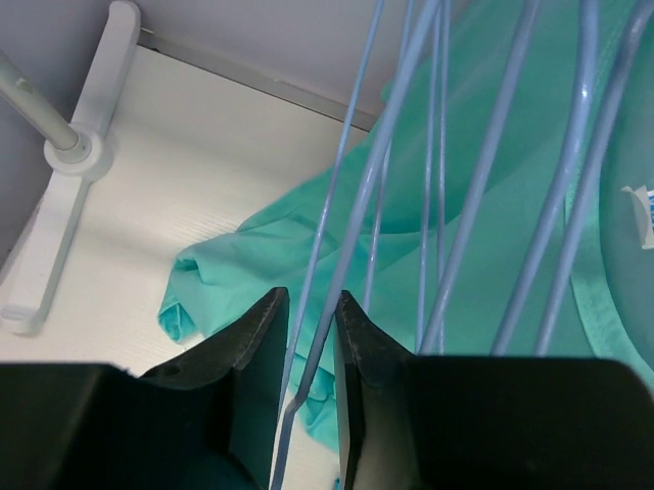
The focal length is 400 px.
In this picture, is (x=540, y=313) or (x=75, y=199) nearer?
(x=540, y=313)

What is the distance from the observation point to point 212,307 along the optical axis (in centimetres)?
34.5

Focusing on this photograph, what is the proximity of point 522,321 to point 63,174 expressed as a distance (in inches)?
17.15

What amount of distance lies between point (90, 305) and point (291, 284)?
21.3 cm

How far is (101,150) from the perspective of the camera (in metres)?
0.42

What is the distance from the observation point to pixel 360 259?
391 millimetres

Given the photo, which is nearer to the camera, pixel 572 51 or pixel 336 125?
pixel 572 51

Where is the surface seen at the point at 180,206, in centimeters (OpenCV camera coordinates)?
(-15.8, -4.9, 44.0)

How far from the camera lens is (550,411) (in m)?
0.03

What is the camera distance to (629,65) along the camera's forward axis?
17.1cm

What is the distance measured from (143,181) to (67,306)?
152 mm

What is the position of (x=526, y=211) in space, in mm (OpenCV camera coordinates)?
(110, -21, 214)

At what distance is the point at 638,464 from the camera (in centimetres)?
2.9

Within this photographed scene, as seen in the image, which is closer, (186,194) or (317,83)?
(186,194)

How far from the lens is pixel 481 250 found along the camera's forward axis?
24.5 centimetres

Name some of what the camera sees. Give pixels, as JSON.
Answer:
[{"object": "hanger", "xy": [353, 224]}]

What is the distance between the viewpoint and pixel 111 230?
0.42m

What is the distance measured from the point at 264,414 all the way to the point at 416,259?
0.23m
